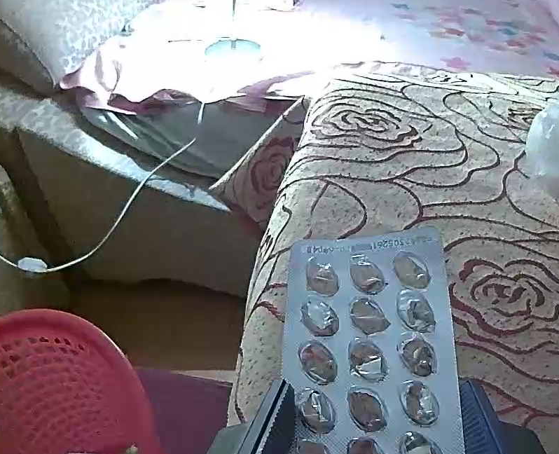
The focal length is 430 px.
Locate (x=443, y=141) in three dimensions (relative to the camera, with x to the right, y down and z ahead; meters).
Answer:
(0.102, -0.057, 0.260)

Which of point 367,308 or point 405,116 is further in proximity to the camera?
point 405,116

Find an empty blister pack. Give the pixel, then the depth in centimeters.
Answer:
(373, 360), 12.4 centimeters

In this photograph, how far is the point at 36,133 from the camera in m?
0.697

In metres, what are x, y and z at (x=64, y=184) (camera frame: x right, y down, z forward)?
(-0.418, -0.092, 0.761)

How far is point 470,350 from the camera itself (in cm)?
15.5

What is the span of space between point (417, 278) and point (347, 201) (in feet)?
0.282

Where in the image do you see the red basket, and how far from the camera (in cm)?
[16,415], 27.8 cm

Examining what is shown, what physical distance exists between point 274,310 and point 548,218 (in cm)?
15.9

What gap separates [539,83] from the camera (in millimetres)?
381

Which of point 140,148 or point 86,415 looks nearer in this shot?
point 86,415

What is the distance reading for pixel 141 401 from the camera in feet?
0.701

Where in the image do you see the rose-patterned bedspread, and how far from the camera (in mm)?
(513, 310), 166 mm

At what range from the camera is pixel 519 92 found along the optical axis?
1.136ft

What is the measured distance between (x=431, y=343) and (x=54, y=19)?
93.7cm

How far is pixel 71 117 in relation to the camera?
29.27 inches

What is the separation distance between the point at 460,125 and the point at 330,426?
234 mm

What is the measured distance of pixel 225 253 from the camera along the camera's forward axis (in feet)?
2.661

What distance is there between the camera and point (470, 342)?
6.18 inches

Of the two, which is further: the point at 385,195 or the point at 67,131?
the point at 67,131
